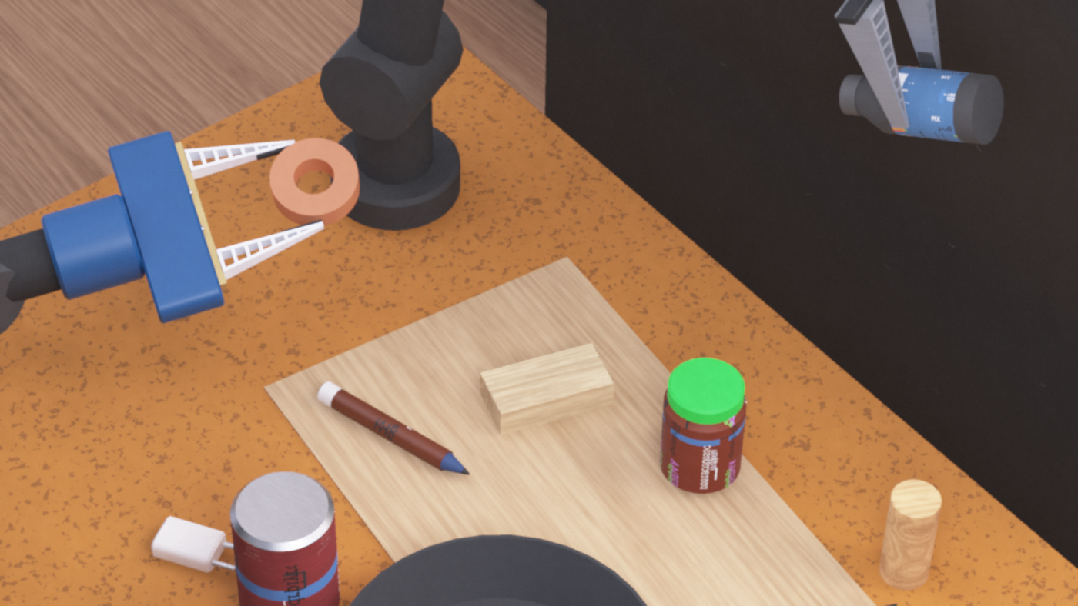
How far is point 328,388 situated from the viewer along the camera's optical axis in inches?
86.17

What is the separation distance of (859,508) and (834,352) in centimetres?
40.0

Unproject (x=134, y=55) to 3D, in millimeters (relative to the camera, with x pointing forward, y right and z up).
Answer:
(3573, -517, 316)

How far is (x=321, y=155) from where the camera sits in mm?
2203

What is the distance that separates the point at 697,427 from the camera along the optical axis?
2.08 m

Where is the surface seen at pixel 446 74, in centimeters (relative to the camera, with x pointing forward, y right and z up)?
(228.2, -7.6, 18.7)

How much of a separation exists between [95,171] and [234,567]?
1.43 metres

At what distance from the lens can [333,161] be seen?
7.221 ft

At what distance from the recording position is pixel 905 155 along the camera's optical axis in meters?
2.29

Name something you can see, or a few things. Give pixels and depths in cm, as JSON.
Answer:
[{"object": "charger", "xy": [191, 545], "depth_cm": 207.9}, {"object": "bottle", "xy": [933, 104], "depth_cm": 200.1}]

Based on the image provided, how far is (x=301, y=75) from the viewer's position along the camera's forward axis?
355.0cm

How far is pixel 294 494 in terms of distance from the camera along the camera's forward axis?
78.52 inches

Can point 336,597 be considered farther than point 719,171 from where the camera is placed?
No

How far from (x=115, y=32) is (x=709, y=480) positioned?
1700 mm

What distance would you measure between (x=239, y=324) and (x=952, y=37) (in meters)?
0.61

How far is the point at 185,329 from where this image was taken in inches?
88.94

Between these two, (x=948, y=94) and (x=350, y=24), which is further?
(x=350, y=24)

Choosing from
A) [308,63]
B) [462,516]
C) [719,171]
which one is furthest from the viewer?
[308,63]
